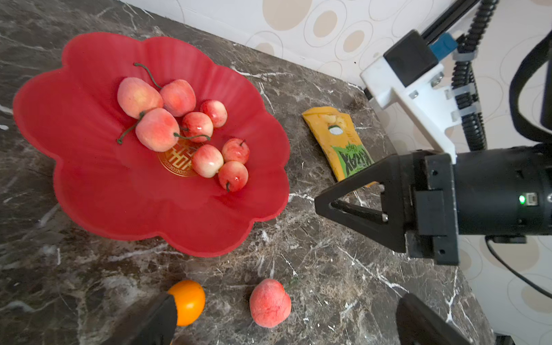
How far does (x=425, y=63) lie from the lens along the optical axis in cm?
15.7

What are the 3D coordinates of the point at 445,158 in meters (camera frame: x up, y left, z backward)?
(0.008, -0.100, -0.130)

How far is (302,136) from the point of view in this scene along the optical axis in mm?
439

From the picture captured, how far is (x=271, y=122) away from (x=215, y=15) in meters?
0.250

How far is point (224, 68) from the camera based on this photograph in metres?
0.324

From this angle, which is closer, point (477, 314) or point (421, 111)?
point (421, 111)

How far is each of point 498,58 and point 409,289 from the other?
56.1 centimetres

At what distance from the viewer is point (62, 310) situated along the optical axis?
17.5cm

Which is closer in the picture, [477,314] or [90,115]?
[90,115]

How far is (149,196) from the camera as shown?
241mm

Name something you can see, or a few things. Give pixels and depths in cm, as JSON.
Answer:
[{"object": "bowl", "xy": [79, 172], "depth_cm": 18.9}]

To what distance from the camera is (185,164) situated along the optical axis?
280mm

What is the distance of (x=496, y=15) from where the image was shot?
0.532 m

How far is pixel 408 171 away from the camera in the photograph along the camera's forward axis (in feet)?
0.511

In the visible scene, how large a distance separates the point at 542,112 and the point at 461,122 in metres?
0.040

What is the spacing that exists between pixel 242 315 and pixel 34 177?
0.724ft

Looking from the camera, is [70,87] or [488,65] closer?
[70,87]

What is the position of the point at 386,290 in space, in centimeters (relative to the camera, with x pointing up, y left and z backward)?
(-18.5, -18.6, -36.9)
